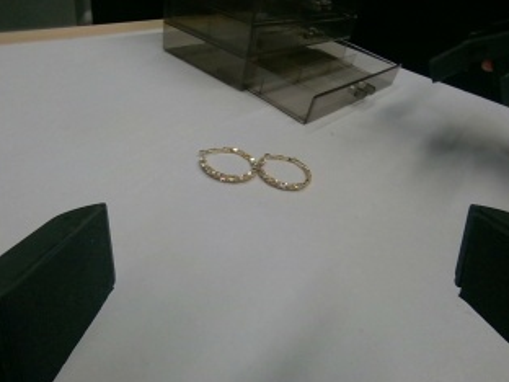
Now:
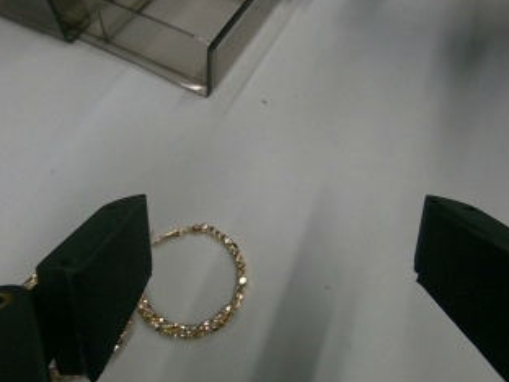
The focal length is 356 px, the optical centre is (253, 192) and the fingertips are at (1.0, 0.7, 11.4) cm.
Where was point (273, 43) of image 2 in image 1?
[341, 117]
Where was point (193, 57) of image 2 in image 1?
[303, 107]
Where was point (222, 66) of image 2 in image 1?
[315, 114]
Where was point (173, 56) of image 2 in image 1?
[293, 106]
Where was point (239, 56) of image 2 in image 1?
[323, 116]
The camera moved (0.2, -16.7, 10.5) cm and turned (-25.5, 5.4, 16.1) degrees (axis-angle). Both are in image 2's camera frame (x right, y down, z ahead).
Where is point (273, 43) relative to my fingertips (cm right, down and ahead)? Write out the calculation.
Match in image 1: (341, 117)
Lens distortion: small
Without the rotation = (341, 117) rotated by (25.5, -5.4, -16.1) degrees = (268, -99)
Shift in y = -99 - 43 = -142 px
Pixels from centre = -99 - 192 = -291 px
Depth = (focal length * move down - pixels from centre * move ahead) / shift = (356 * (-16.7) - (-291) * 10.5) / (-142) = (-5945.2 - (-3055.5)) / (-142) = -2889.7 / (-142) = 20.3 cm
Right of the camera = (x - centre x) * depth / focal length = (273 - 253) * 20.3 / 356 = 1.1 cm
Down from the camera = (y - centre y) * depth / focal length = (43 - 192) * 20.3 / 356 = -8.5 cm
From the fingertips = (right, down, depth) - fingertips = (1.1, -8.5, 20.3) - (1.0, 0.7, 11.4) = (0.1, -9.2, 8.9) cm
Between the fingers? no
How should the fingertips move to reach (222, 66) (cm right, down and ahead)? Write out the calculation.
Match in image 1: (315, 114)
Lens distortion: small
Without the rotation = (315, 114) rotated by (25.5, -5.4, -16.1) degrees = (236, -95)
Shift in y = -95 - 66 = -161 px
Pixels from centre = -95 - 192 = -287 px
Depth = (focal length * move down - pixels from centre * move ahead) / shift = (356 * (-16.7) - (-287) * 10.5) / (-161) = (-5945.2 - (-3013.5)) / (-161) = -2931.7 / (-161) = 18.2 cm
Right of the camera = (x - centre x) * depth / focal length = (222 - 253) * 18.2 / 356 = -1.6 cm
Down from the camera = (y - centre y) * depth / focal length = (66 - 192) * 18.2 / 356 = -6.4 cm
From the fingertips = (right, down, depth) - fingertips = (-1.6, -6.4, 18.2) - (1.0, 0.7, 11.4) = (-2.6, -7.1, 6.8) cm
Between the fingers? no
